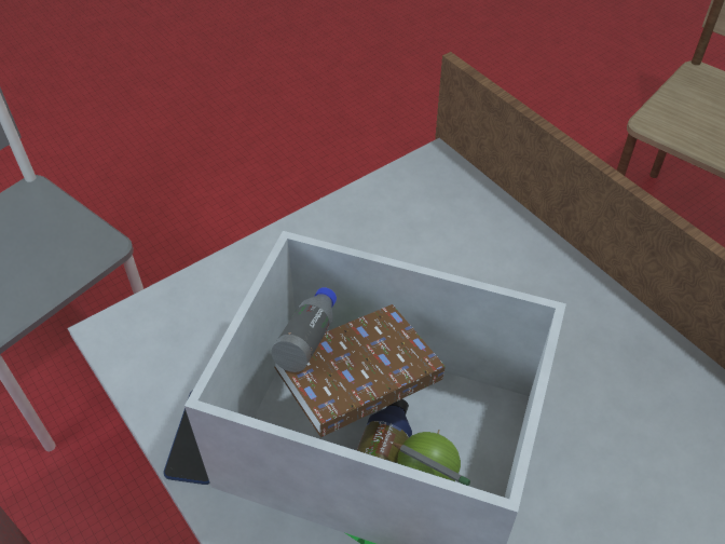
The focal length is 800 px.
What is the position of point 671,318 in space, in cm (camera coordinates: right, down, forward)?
(49.5, 7.5, 128.3)

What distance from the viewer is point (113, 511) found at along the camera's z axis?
78.17 inches

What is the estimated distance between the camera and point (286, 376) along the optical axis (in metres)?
1.04

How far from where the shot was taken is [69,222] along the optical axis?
6.528 ft

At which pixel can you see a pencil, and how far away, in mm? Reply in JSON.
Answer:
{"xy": [433, 464], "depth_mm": 1012}

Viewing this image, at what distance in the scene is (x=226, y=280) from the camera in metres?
1.36

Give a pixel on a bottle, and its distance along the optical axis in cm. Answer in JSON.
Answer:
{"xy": [304, 331], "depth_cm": 102.2}

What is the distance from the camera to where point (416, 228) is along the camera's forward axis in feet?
4.70

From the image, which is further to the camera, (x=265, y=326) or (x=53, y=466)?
(x=53, y=466)

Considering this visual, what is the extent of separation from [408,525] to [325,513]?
122mm

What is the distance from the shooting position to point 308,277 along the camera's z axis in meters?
1.17

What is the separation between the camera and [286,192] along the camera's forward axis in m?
2.71

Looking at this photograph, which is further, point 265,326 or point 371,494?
point 265,326

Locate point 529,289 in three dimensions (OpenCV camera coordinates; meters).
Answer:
(0.279, 0.030, 1.341)

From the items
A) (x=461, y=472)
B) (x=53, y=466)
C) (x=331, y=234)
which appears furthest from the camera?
(x=53, y=466)

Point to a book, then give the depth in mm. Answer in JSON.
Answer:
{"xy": [363, 370], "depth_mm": 1039}

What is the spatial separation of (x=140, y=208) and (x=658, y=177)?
176.7cm

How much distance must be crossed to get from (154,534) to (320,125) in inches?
62.33

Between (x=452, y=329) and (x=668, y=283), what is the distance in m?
0.37

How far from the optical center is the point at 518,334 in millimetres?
1103
